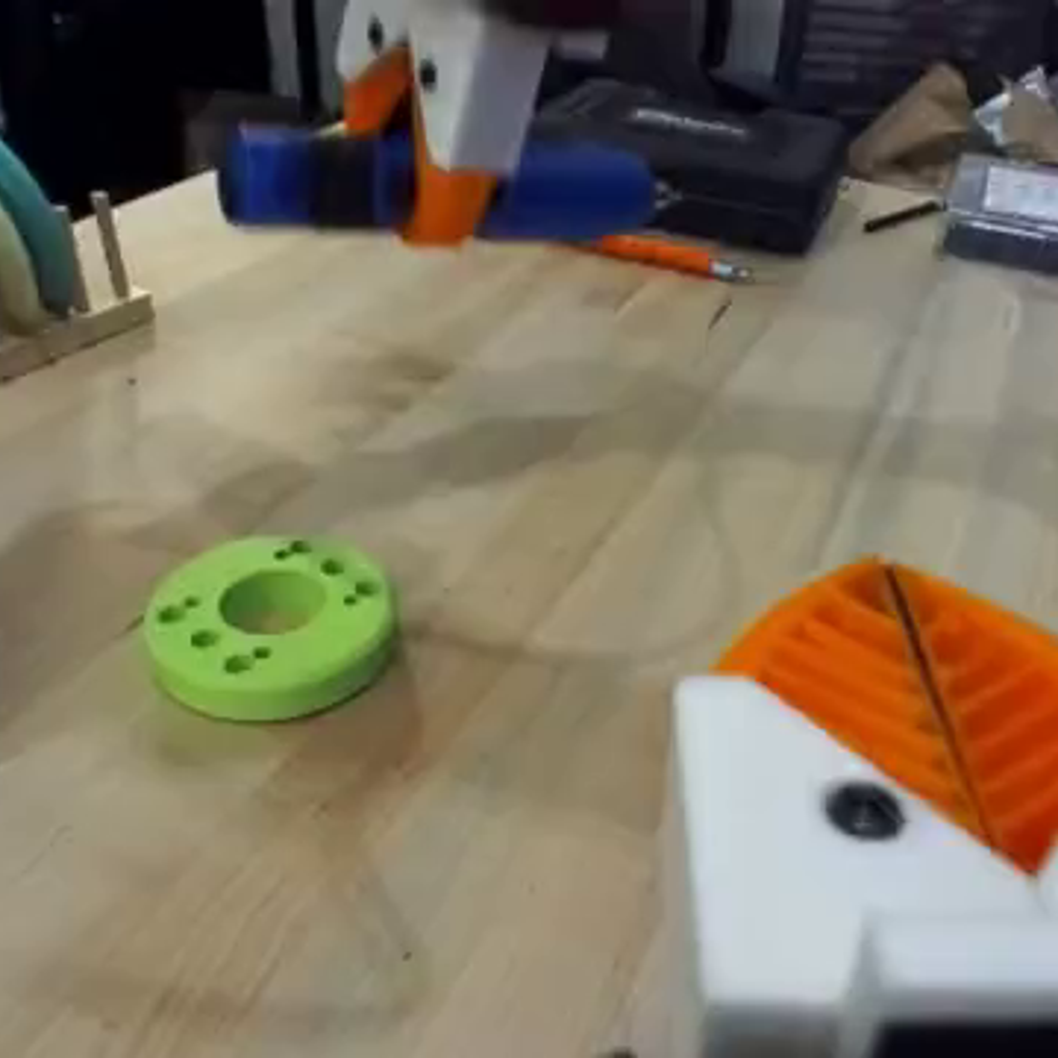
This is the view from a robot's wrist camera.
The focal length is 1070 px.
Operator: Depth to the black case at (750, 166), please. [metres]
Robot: About 0.758m.
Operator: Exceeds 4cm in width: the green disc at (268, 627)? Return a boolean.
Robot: True
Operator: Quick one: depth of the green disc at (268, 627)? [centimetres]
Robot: About 40.7cm.
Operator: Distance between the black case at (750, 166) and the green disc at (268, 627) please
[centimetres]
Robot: About 51.2cm.
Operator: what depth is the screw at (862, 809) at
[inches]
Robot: About 4.6in.
